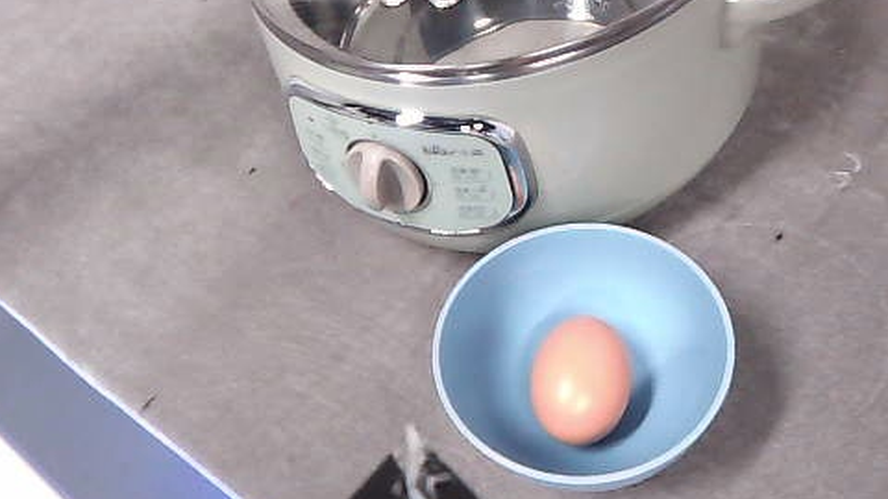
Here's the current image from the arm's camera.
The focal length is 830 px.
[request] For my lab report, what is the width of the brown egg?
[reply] 4.3 cm
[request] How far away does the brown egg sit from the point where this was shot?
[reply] 35.1 cm
